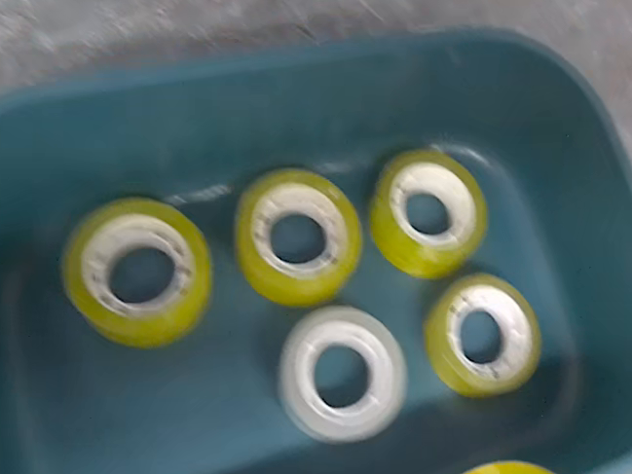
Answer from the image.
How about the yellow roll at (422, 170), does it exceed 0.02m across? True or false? true
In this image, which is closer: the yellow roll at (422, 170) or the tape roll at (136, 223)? the tape roll
